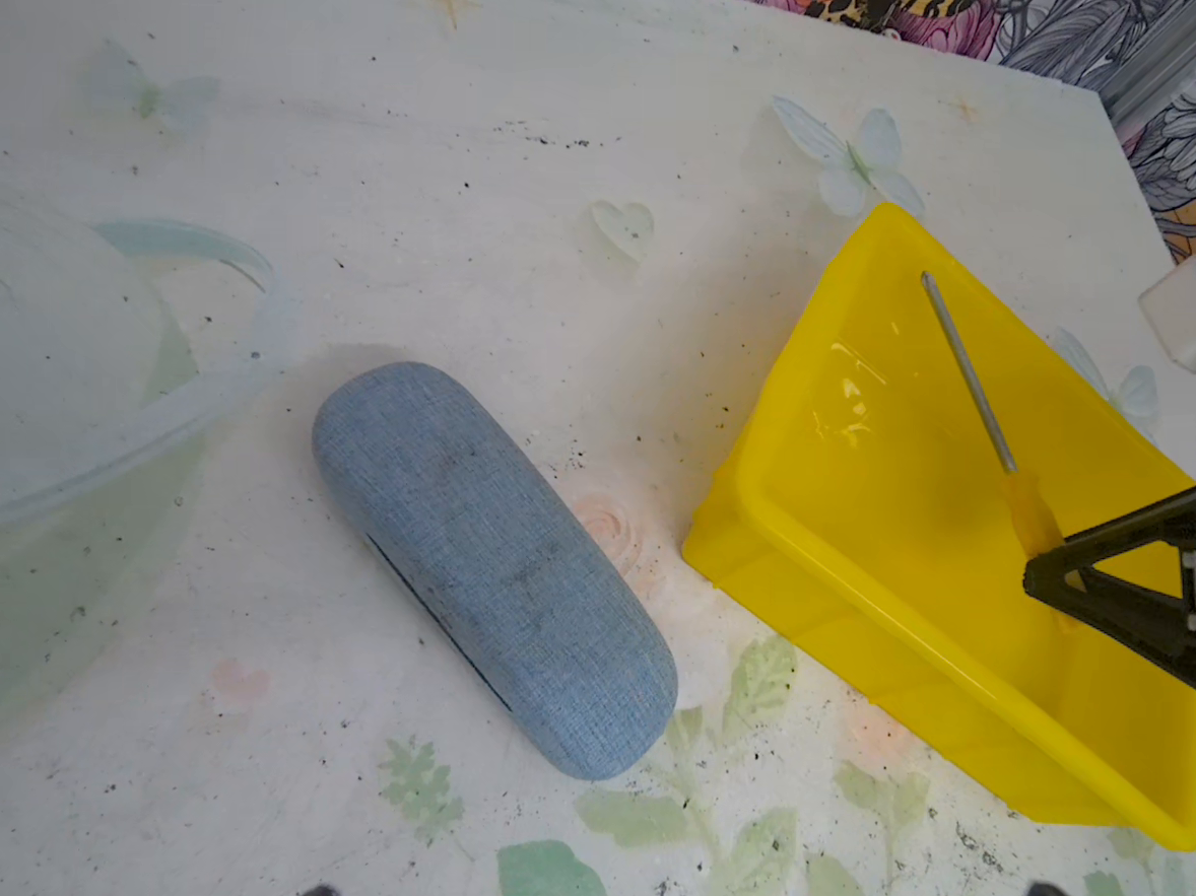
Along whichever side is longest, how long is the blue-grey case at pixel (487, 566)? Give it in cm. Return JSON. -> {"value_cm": 16.0}
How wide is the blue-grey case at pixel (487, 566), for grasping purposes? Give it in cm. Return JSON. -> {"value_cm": 6.0}
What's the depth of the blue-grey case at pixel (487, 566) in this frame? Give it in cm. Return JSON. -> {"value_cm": 23.3}
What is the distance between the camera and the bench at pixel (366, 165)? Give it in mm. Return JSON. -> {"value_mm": 298}
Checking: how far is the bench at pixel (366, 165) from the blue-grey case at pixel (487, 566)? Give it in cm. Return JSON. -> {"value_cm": 18.9}
